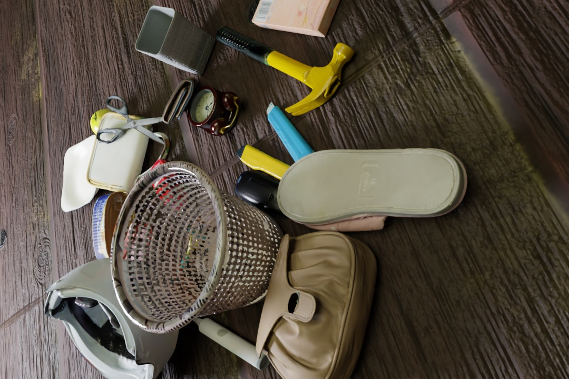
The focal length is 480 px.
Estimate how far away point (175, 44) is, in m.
0.88
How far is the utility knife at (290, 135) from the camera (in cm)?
77.0
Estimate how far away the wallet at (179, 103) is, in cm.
91.0
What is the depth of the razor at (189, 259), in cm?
85.9
